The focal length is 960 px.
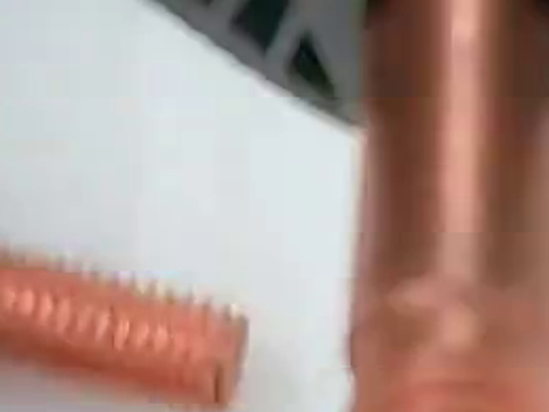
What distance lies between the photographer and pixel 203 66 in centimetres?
16.0

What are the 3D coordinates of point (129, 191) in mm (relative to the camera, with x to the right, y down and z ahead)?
(-25, -3, 167)

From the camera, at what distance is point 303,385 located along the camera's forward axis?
0.18m

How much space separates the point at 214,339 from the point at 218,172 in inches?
1.14

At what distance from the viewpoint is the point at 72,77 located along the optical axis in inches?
6.25

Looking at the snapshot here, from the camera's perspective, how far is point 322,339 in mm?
179

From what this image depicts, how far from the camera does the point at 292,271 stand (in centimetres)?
17.4

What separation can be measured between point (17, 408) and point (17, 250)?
3.4cm

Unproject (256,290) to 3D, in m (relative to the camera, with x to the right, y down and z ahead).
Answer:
(-0.003, 0.015, 0.175)

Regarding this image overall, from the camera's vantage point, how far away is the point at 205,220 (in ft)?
0.56

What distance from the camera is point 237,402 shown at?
18.3 centimetres

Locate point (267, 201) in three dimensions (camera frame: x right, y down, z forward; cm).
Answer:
(-0.1, -0.1, 16.9)

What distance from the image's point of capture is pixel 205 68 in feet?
0.52

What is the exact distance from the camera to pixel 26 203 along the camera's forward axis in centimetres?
16.6
